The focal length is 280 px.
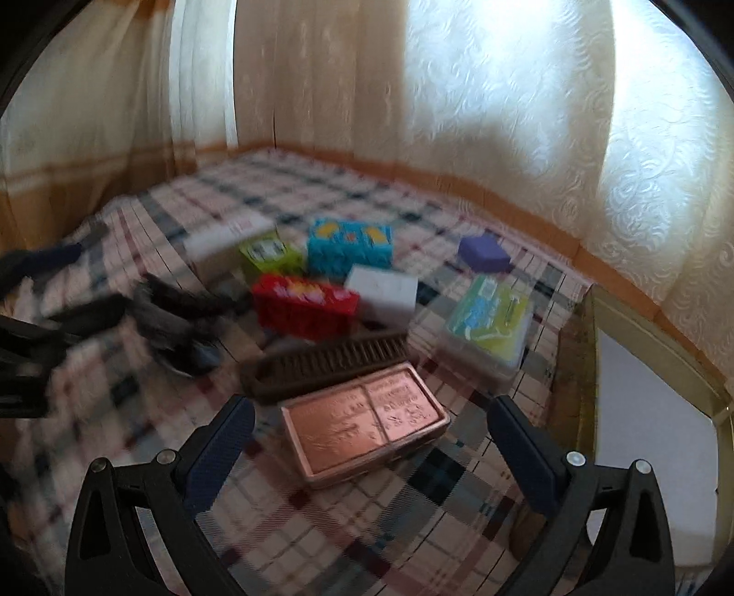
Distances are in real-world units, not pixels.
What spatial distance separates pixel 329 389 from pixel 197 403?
78mm

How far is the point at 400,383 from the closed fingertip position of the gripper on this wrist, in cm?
1.6

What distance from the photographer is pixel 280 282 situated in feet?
0.526

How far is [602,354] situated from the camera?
0.171 metres

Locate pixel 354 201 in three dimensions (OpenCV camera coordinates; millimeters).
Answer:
(-19, -141, 326)

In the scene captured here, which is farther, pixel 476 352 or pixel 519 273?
pixel 519 273

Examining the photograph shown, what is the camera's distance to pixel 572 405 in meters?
0.117

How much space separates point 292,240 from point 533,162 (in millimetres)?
282

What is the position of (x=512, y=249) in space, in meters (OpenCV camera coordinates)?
(0.160, -0.075, 0.283)

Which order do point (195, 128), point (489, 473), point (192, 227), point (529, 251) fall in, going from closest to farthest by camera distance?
point (489, 473)
point (192, 227)
point (529, 251)
point (195, 128)

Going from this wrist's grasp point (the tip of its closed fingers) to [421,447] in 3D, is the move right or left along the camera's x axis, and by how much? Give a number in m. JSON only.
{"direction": "right", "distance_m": 0.025}

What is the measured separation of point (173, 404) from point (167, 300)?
5.9cm

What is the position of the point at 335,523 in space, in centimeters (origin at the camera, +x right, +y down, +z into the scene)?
(-1.5, 9.1, 9.9)

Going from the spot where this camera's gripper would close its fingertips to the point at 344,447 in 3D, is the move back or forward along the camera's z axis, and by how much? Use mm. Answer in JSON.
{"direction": "back", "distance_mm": 19}

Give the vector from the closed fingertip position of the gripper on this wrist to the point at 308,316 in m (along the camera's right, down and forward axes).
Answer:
(-0.036, -0.036, 0.028)

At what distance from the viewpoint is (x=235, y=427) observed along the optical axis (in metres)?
0.085

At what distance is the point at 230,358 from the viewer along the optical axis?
154mm

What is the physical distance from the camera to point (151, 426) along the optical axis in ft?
0.370

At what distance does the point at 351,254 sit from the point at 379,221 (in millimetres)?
111

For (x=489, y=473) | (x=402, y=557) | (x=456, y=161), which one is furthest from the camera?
(x=456, y=161)

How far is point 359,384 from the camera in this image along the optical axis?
0.441ft

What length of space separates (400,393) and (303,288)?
8.0 cm

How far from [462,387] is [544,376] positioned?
69 millimetres

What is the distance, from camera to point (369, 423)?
0.393ft

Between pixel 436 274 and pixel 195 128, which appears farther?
pixel 195 128

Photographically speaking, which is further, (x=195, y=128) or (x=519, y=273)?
(x=195, y=128)

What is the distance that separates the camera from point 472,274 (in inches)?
9.52
